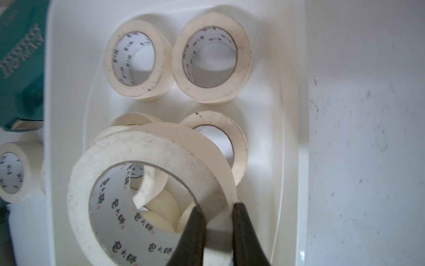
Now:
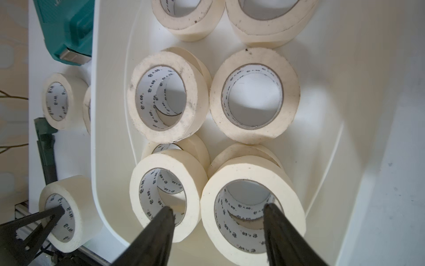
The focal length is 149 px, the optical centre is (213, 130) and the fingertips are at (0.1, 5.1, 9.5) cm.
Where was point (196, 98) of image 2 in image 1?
[153, 167]
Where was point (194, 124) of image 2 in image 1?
[155, 189]
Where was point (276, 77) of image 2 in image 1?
[225, 135]
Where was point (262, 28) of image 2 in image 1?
[207, 94]
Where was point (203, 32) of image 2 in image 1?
[158, 95]
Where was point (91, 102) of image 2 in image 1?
[46, 176]
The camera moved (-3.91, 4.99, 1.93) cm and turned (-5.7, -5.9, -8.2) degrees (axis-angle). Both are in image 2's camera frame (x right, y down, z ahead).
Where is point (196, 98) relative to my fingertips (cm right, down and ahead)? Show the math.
In image 1: (153, 167)
Lens distortion: small, but non-square pixels can throw off triangulation
Depth by eye: about 17.9 cm
Right of the camera: about -2.1 cm
Down from the camera: about -3.6 cm
Offset = (right, down, depth) - fingertips = (-2.1, -3.6, 17.9) - (0.1, 5.1, 9.5) = (-2.2, -8.7, 8.4) cm
Between the fingers? no
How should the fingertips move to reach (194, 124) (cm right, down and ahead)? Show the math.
In image 1: (155, 189)
Lens distortion: small, but non-square pixels can throw off triangulation
Depth by eye: about 19.2 cm
Right of the camera = (x - centre x) * depth / focal length = (194 - 213) * 19.2 / 149 = -2.4 cm
Down from the camera = (y - centre y) * depth / focal length = (124 - 130) * 19.2 / 149 = -0.8 cm
Offset = (right, down, depth) - fingertips = (-2.4, -0.8, 19.2) - (0.1, 5.1, 9.5) = (-2.5, -5.9, 9.7) cm
Between the fingers? no
